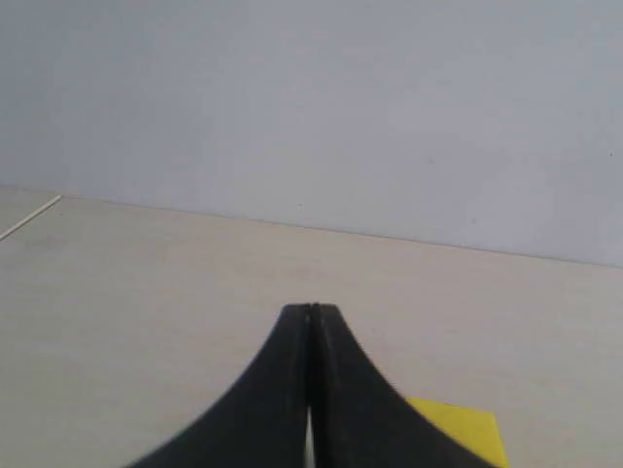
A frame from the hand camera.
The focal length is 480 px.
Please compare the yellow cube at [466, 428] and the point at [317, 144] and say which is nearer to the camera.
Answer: yellow cube at [466, 428]
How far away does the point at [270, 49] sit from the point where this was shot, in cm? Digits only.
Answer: 60.0
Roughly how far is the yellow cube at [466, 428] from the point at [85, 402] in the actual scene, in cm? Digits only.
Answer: 28.0
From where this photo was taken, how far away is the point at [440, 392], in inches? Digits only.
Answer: 16.8
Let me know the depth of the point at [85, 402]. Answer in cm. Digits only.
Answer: 37.2
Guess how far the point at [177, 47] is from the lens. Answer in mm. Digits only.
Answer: 609
